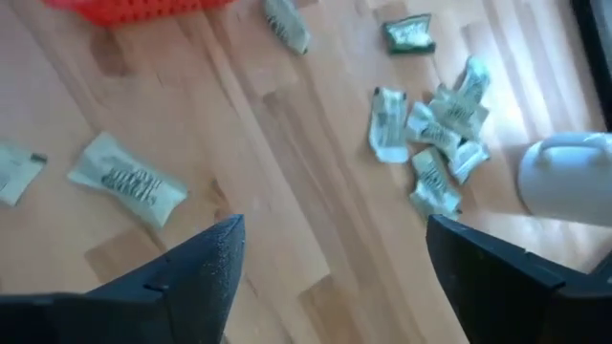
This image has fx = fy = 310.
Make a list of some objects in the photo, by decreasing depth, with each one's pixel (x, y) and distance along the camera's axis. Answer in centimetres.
1. white candy packet: [476, 81], 30.0 cm
2. white candy packet: [469, 154], 29.6 cm
3. white candy packet: [464, 116], 29.0 cm
4. white mug: [565, 176], 28.2 cm
5. white candy packet: [434, 190], 27.6 cm
6. white candy packet: [422, 126], 27.4 cm
7. green candy packet: [410, 34], 26.9 cm
8. white candy packet: [387, 139], 26.1 cm
9. white candy packet: [283, 16], 22.4 cm
10. white candy packet: [104, 164], 18.6 cm
11. white candy packet: [19, 166], 17.0 cm

